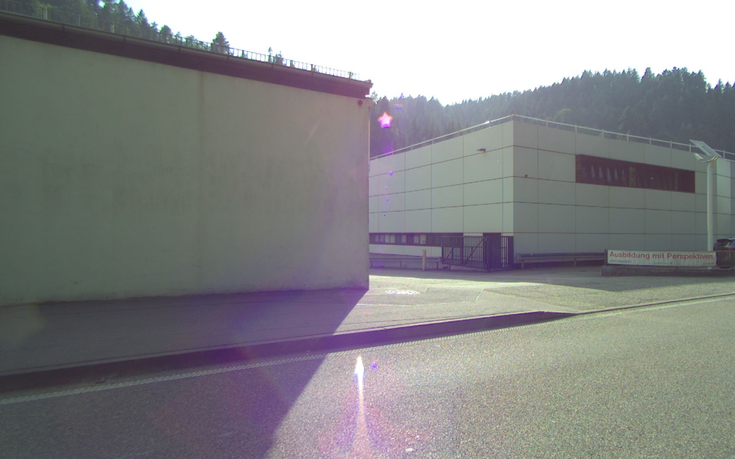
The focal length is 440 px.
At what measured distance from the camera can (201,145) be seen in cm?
790

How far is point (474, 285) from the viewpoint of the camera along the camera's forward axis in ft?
34.2

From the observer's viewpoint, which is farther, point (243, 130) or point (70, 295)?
point (243, 130)

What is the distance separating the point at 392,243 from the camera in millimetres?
30493

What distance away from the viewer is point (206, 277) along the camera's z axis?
7.98 meters

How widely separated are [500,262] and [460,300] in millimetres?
14931

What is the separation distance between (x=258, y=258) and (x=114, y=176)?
2707 millimetres

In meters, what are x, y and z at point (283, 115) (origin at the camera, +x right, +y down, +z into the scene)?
(-1.64, -2.14, 8.59)

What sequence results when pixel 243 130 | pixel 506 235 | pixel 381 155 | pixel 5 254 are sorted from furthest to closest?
pixel 381 155 > pixel 506 235 > pixel 243 130 > pixel 5 254

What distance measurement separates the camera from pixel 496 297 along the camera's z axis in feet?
26.8

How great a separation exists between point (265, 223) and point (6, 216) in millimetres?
3838

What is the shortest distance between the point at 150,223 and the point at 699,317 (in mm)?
9396

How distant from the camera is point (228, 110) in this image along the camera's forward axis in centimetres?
811

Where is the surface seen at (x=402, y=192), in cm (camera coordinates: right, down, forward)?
(239, -245, 2967)

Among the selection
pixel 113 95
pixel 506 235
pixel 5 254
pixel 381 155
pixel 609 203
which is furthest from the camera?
pixel 381 155

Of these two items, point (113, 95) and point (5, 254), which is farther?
point (113, 95)

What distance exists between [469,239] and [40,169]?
20.0 metres

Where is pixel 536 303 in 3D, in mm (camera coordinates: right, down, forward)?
(3007, 1266, 7663)

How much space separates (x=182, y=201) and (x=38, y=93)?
2.51m

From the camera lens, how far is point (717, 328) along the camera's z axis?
6.36m

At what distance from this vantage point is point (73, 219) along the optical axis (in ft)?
23.1

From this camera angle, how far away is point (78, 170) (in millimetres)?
7024
